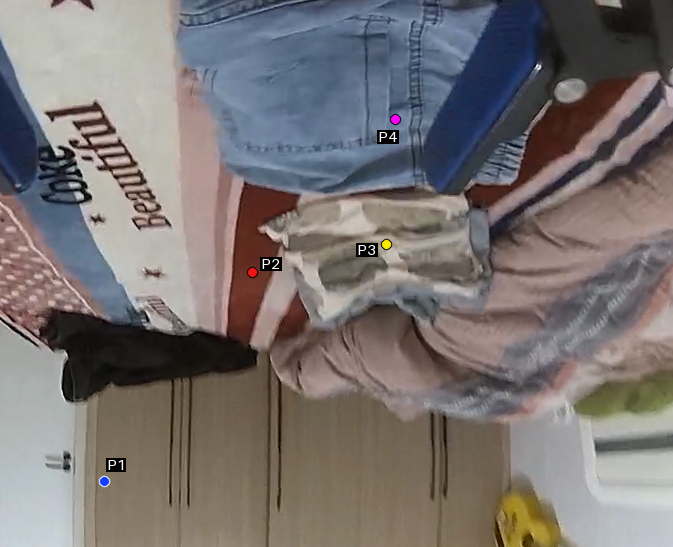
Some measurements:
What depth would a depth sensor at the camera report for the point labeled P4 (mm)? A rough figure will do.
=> Its depth is about 314 millimeters.
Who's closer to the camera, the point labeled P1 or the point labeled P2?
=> It's the point labeled P2.
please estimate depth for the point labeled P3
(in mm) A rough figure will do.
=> 682 millimeters or so.
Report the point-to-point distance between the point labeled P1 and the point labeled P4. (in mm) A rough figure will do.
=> About 2178 millimeters.
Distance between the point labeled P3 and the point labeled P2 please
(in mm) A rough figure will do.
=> The distance is about 279 millimeters.
